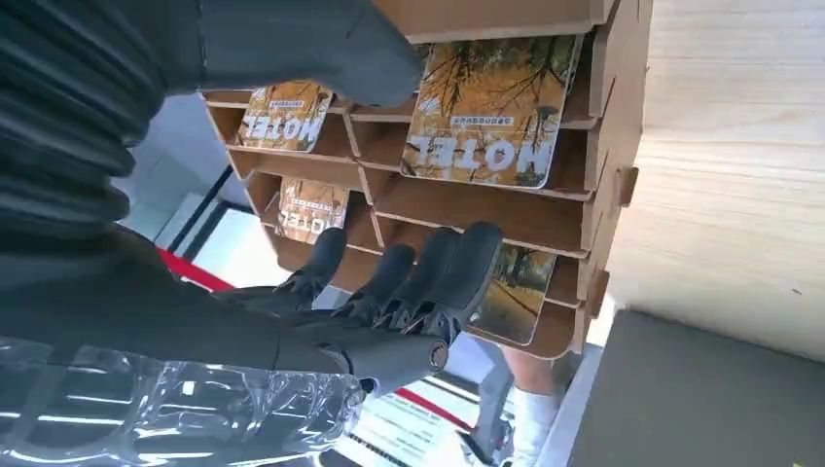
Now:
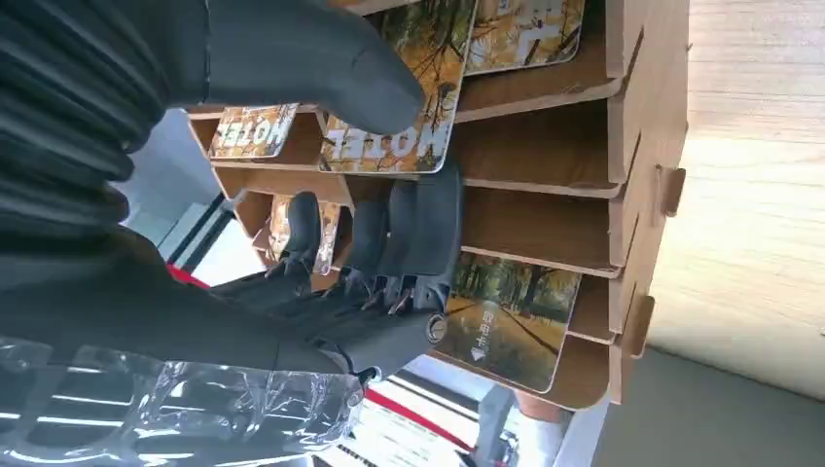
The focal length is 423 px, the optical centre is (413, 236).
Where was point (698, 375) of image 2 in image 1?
[671, 350]
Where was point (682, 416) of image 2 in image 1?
[655, 388]
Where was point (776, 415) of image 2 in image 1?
[739, 385]
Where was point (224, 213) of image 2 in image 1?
[221, 203]
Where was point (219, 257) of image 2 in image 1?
[219, 246]
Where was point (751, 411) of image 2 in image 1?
[717, 382]
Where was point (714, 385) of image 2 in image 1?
[685, 360]
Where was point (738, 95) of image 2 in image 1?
[682, 103]
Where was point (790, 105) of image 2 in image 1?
[724, 112]
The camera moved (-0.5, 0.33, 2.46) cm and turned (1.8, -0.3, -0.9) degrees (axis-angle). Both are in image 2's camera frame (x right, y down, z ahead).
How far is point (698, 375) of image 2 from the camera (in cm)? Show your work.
Match in image 1: (671, 350)
Lens distortion: small
With the camera's turn undone = (671, 350) rotated by (-1.8, 0.3, 0.9) degrees = (674, 369)
Shift in x = 674 − 698 = -24 px
Pixels from centre = 674 − 413 = 261 px
Depth = (focal length × move right − pixels from centre × move ahead) ÷ shift = (423 × (-0.5) − 261 × 2.46) ÷ (-24) = (-211.5 − 642.06) ÷ (-24) = -853.56 ÷ (-24) = 35.6 cm
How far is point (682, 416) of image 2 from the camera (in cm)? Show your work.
Match in image 1: (655, 388)
Lens distortion: small
With the camera's turn undone = (655, 388) rotated by (-1.8, 0.3, 0.9) degrees = (658, 408)
Shift in x = 658 − 682 = -24 px
Pixels from centre = 658 − 413 = 245 px
Depth = (focal length × move right − pixels from centre × move ahead) ÷ shift = (423 × (-0.5) − 245 × 2.46) ÷ (-24) = (-211.5 − 602.7) ÷ (-24) = -814.2 ÷ (-24) = 33.9 cm
